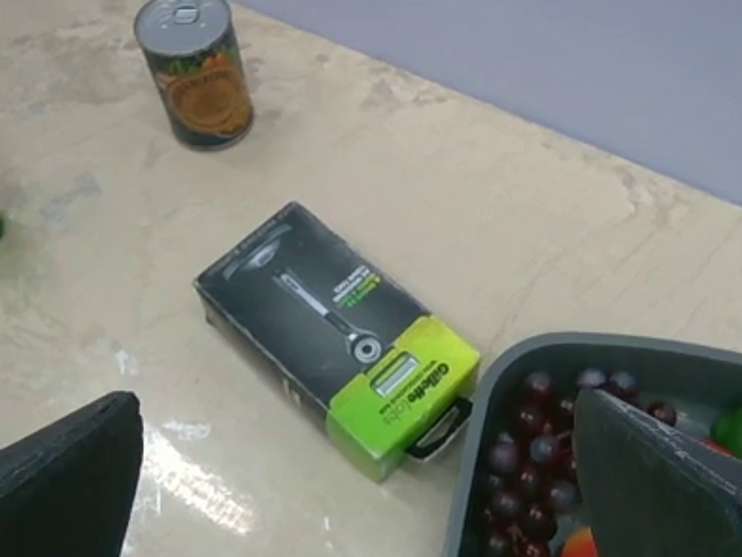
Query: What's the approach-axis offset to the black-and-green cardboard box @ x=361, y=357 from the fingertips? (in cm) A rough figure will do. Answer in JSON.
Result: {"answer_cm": 20}
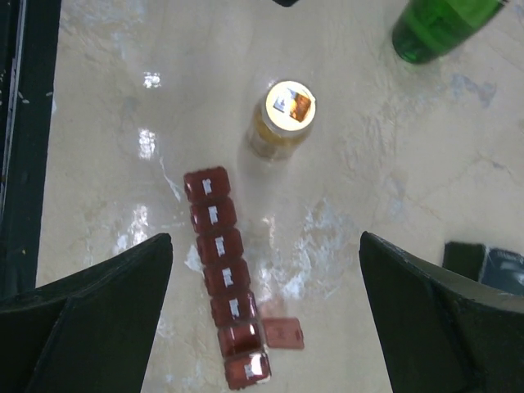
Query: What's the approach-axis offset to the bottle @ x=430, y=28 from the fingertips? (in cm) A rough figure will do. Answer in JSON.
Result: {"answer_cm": 23}
